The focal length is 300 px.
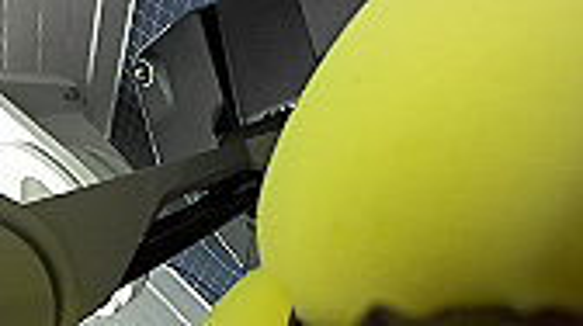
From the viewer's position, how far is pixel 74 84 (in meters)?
1.001

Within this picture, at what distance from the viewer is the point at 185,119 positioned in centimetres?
61.4

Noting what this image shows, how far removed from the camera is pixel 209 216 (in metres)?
0.286

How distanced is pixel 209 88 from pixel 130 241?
0.412 meters

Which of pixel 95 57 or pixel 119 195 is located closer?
pixel 119 195

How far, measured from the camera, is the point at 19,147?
0.712 metres

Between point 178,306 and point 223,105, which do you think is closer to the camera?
point 223,105

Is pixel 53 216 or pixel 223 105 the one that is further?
pixel 223 105

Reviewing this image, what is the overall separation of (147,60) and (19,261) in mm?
577

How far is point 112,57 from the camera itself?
3.416 feet

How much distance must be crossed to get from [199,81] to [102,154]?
45.6 centimetres

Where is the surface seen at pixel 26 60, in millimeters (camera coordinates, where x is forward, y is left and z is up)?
(868, 742, 303)

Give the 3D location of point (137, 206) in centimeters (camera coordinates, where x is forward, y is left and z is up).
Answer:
(21.4, 10.4, -2.9)

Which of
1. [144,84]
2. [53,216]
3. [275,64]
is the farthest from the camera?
[144,84]

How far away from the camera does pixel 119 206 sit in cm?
20.4

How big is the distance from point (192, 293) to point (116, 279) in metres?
1.077

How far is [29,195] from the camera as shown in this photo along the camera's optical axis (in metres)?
0.805

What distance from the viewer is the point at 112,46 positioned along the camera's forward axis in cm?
101.9

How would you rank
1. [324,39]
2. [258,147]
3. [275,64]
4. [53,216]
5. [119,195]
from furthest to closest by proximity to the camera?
[275,64] > [324,39] > [258,147] > [119,195] > [53,216]

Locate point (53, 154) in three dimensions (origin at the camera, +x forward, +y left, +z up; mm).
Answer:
(705, 537, 26)

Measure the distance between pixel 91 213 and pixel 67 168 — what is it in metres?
0.634

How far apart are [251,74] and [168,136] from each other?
0.240 metres

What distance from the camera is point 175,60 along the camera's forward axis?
59.7 centimetres
